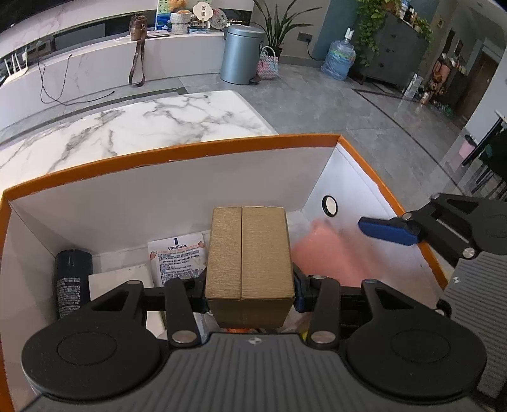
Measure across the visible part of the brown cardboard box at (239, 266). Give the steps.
Actual size ~ 4.1 cm
Edges: (207, 266), (291, 268)
Size in pixels = sqrt((291 - 207)**2 + (268 - 266)**2) = 84 px
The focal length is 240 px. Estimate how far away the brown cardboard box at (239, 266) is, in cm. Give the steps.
Distance from the camera = focal length * actual size / size in pixels = 240 * 4.1 / 84 = 11.7 cm
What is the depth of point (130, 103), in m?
1.122
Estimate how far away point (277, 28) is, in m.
1.449
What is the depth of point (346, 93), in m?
1.829
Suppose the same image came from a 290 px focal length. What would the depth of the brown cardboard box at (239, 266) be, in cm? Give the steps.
Distance from the camera = focal length * actual size / size in pixels = 290 * 4.1 / 84 = 14.2 cm
